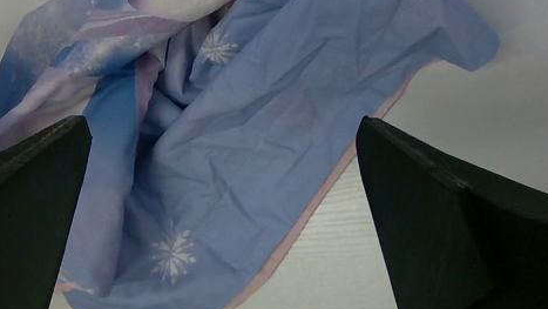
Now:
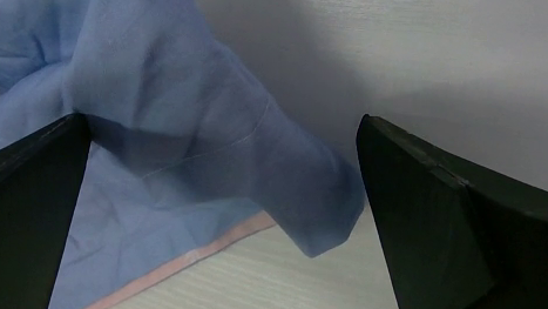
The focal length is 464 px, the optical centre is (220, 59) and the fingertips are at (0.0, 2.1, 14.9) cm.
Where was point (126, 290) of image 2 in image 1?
[340, 165]
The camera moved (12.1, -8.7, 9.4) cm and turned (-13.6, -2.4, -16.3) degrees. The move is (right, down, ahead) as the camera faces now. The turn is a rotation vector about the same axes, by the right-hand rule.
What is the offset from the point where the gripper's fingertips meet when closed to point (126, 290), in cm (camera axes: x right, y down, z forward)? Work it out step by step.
Match in image 1: (340, 165)
Lens distortion: small
Without the rotation = (340, 165) rotated by (13.6, 2.4, 16.3) degrees = (338, 86)
Shift in x = 338 - 126 = 212 px
Pixels from centre = 338 - 220 = 118 px
Depth = (focal length * move right - pixels from centre * move ahead) / shift = (464 * 12.1 - 118 * 9.4) / 212 = (5614.4 - 1109.2) / 212 = 4505.2 / 212 = 21.3 cm
Right of the camera = (x - centre x) * depth / focal length = (126 - 220) * 21.3 / 464 = -4.3 cm
Down from the camera = (y - centre y) * depth / focal length = (290 - 59) * 21.3 / 464 = 10.6 cm
Offset = (right, down, depth) - fingertips = (-4.3, 10.6, 21.3) - (0.0, 2.1, 14.9) = (-4.3, 8.5, 6.4) cm
Between the fingers? no
